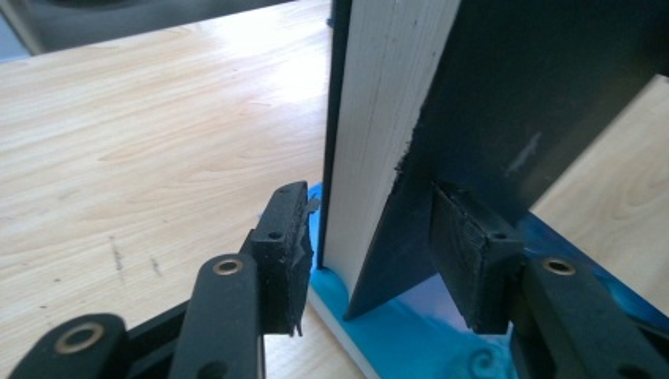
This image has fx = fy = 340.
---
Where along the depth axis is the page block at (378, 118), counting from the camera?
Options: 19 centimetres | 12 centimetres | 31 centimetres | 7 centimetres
12 centimetres
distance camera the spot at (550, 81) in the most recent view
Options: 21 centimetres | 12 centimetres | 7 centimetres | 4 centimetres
12 centimetres
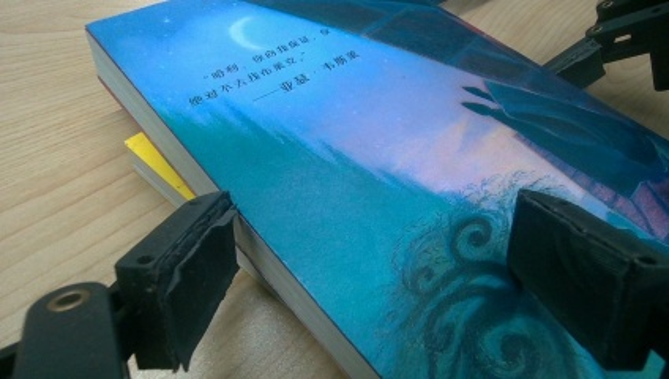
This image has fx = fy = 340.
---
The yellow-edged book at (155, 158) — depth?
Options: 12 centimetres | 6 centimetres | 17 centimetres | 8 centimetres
12 centimetres
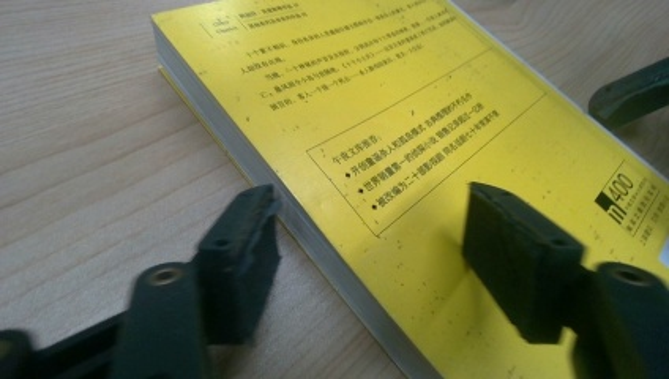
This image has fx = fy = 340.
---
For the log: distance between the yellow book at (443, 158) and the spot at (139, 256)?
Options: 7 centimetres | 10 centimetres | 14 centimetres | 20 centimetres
10 centimetres
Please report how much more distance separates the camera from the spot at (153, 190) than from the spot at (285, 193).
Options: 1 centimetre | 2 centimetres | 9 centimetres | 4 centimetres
2 centimetres
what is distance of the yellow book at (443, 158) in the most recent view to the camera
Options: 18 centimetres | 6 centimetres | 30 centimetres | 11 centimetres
11 centimetres
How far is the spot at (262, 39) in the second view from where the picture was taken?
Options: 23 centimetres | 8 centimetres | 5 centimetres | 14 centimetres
14 centimetres
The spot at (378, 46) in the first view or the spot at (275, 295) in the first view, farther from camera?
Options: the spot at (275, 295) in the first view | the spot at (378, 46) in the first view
the spot at (378, 46) in the first view
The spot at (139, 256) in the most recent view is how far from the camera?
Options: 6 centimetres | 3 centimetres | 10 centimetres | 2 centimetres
10 centimetres
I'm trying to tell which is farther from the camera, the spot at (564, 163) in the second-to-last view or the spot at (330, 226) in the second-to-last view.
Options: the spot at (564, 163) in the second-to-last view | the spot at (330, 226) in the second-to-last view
the spot at (564, 163) in the second-to-last view
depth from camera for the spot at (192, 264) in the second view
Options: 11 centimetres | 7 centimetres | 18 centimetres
7 centimetres
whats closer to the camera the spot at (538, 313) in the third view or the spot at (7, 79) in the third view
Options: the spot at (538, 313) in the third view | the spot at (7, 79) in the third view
the spot at (538, 313) in the third view
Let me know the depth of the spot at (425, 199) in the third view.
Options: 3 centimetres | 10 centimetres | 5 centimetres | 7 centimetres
10 centimetres
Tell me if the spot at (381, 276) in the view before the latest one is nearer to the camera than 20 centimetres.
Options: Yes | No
Yes
